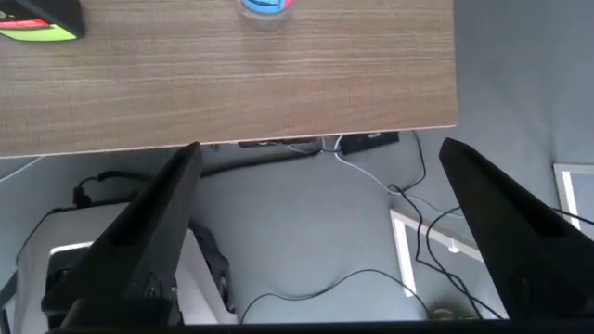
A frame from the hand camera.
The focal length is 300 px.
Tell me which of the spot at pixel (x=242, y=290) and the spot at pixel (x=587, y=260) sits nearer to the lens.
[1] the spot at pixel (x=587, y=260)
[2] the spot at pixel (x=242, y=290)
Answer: [1]
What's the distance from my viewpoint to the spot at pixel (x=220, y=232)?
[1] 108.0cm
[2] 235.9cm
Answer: [1]
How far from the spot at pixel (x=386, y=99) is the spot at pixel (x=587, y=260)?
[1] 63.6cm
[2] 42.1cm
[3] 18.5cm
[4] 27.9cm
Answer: [4]
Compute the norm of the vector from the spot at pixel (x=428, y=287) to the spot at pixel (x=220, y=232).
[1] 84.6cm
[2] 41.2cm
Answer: [1]
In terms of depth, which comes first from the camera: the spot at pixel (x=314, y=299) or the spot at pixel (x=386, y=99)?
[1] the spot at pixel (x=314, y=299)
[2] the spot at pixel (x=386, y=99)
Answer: [2]
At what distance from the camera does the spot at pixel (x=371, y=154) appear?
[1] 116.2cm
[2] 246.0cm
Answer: [1]
